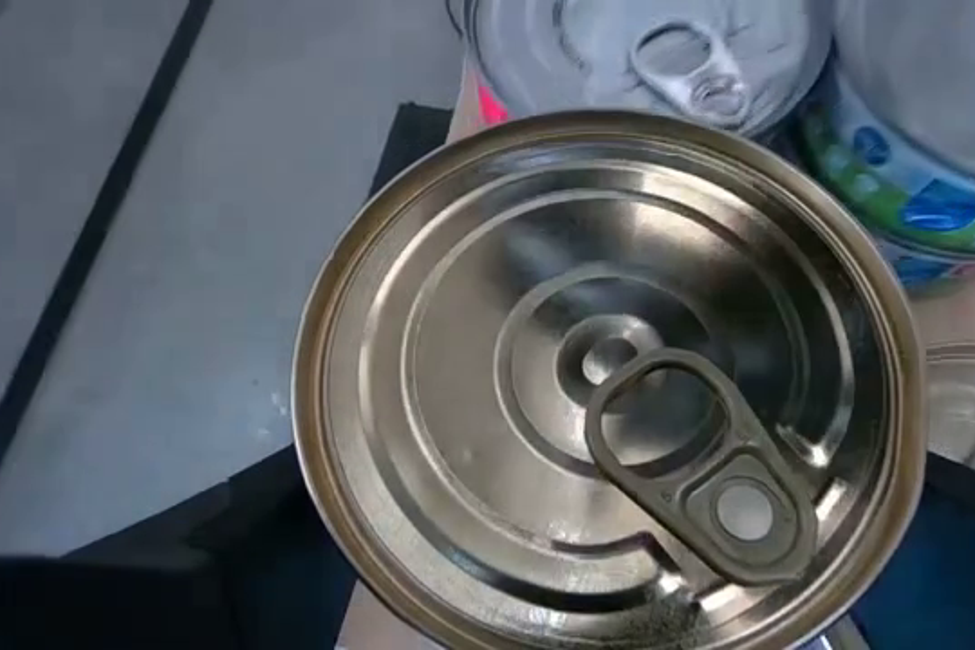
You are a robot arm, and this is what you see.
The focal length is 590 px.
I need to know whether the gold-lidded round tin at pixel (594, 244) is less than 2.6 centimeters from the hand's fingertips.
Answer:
No
